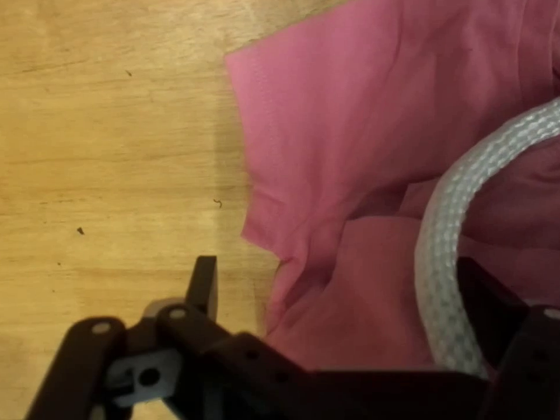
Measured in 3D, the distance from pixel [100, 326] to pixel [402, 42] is 0.17 meters.
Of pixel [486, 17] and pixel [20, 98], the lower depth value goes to pixel [486, 17].
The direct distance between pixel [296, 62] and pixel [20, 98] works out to 0.15 meters.
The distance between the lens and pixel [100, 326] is 0.10 meters.
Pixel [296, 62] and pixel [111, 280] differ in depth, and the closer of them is pixel [296, 62].
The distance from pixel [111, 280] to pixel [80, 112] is 0.10 meters.
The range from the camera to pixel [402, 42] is 0.20 meters.
